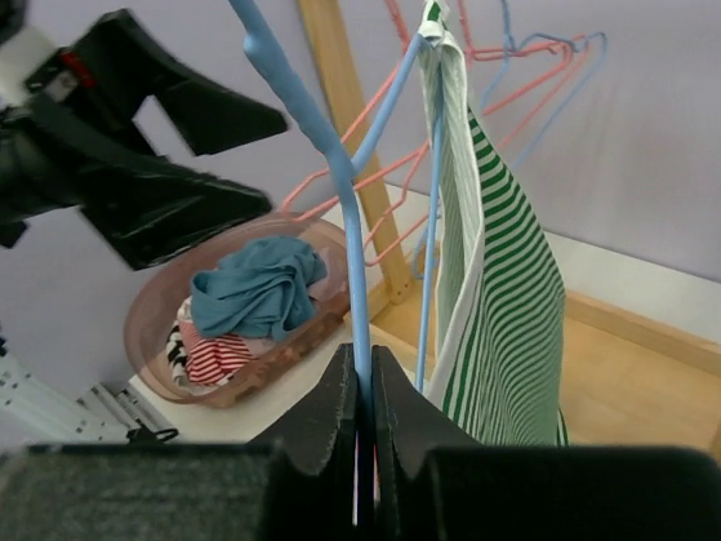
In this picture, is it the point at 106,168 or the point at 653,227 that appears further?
the point at 653,227

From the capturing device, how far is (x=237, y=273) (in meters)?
0.845

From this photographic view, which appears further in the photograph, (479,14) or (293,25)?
(293,25)

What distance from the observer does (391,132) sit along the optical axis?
3.619ft

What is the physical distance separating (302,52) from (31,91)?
86.1cm

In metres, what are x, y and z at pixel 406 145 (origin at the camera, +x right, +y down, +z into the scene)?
(0.100, -0.269, 1.095)

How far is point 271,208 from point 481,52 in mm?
640

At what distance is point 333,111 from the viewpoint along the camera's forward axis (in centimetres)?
65.7

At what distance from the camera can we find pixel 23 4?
260mm

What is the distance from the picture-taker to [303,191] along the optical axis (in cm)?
117.9

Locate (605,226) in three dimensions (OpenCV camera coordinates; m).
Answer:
(0.432, -0.077, 0.878)

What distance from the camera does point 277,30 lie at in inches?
38.80

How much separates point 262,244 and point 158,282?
22.7 cm

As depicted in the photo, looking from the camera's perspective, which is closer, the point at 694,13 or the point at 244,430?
the point at 694,13

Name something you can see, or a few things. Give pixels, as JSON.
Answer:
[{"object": "shirt", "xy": [507, 305]}]

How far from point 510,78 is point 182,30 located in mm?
548

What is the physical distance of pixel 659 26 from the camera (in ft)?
2.069

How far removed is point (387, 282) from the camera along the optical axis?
888 mm
